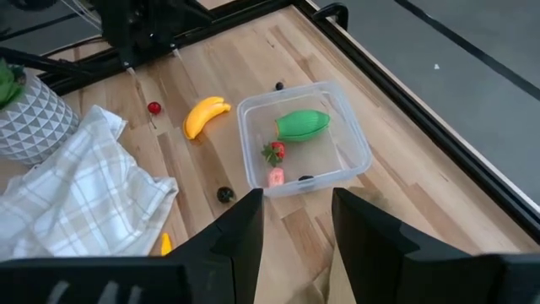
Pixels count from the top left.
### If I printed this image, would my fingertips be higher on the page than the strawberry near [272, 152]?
no

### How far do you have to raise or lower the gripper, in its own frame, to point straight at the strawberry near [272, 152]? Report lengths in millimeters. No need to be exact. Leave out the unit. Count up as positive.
-94

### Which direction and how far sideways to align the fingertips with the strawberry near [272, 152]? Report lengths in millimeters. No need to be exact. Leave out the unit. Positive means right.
-15

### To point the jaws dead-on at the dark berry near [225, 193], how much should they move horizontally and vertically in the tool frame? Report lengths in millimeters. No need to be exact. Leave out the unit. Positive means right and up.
-85, -147

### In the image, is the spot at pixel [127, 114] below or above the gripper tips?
above

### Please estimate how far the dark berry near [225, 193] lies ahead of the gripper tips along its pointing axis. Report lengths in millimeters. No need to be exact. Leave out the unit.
266

